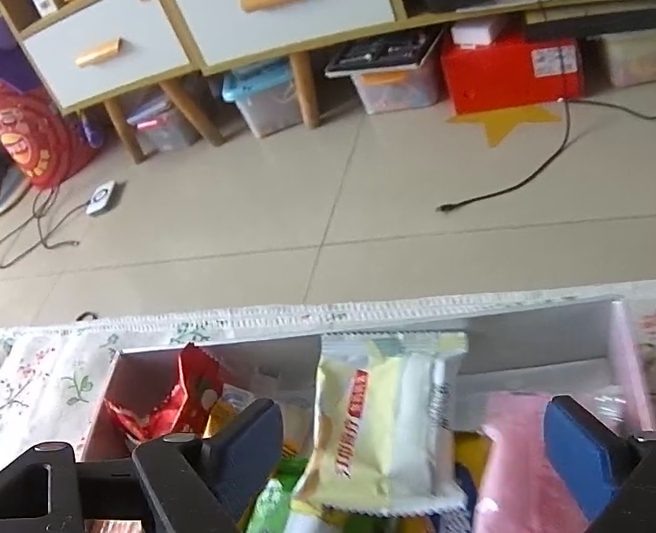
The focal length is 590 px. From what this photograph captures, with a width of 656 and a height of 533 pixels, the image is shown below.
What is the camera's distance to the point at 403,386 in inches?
8.92

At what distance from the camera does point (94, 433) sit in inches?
10.64

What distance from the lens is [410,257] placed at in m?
0.808

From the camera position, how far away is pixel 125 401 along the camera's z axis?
295 mm

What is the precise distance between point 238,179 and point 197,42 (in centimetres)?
27.2

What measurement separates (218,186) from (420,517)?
97.1 cm

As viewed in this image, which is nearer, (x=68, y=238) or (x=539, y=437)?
(x=539, y=437)

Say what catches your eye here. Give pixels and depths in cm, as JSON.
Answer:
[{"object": "pale yellow pack", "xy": [390, 431], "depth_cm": 21.1}]

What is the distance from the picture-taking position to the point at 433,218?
33.20 inches

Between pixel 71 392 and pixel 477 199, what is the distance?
0.641 meters

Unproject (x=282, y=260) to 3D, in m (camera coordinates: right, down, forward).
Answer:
(-0.070, -0.008, 0.903)

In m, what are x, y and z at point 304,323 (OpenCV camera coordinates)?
(-0.011, 0.027, 0.280)

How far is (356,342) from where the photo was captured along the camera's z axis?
0.257 metres

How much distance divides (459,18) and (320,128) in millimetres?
356

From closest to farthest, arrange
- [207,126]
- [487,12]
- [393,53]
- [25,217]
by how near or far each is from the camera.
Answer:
1. [487,12]
2. [393,53]
3. [207,126]
4. [25,217]

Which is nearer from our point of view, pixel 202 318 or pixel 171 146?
pixel 202 318

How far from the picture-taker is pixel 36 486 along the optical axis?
80 mm

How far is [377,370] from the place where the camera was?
0.240 metres
